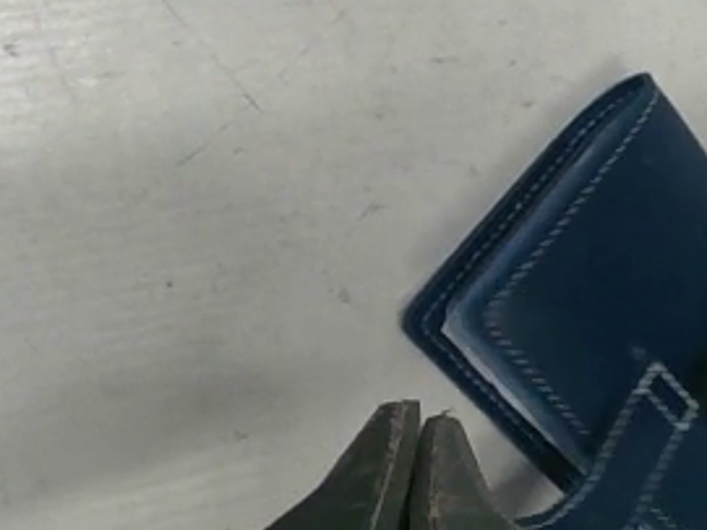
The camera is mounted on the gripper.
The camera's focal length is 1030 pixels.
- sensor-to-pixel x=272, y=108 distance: 21 cm
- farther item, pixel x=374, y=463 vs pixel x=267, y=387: Pixel x=267, y=387
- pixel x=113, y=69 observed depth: 20 cm
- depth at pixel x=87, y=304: 20 cm
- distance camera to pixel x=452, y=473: 11 cm
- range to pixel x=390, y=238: 22 cm
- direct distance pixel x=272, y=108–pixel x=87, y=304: 5 cm
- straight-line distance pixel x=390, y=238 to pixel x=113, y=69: 7 cm
